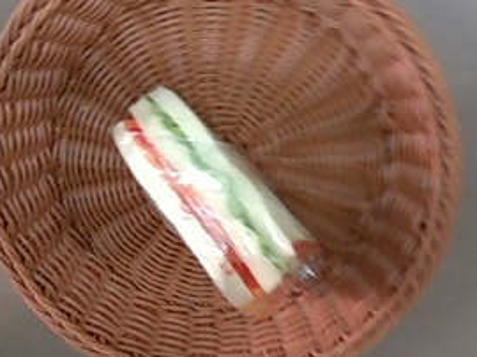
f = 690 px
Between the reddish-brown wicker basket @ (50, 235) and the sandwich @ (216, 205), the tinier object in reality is the sandwich.
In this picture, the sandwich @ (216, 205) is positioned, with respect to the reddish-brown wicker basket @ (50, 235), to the right.
